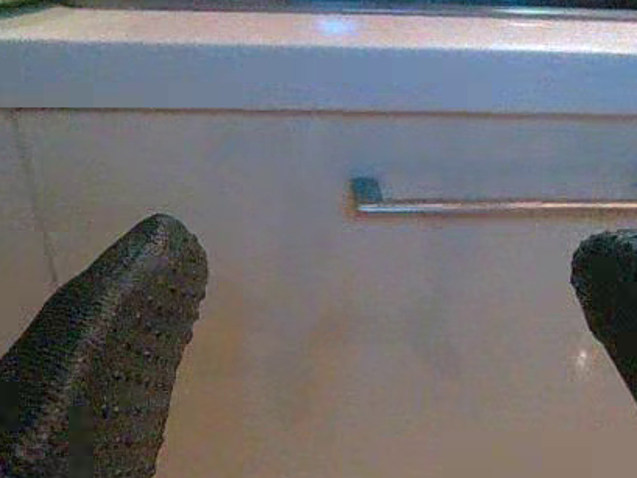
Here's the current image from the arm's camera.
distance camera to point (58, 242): 38 centimetres
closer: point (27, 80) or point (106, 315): point (106, 315)
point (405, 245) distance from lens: 39 centimetres
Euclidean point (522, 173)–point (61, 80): 26 centimetres
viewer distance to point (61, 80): 32 centimetres
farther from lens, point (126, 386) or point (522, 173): point (522, 173)
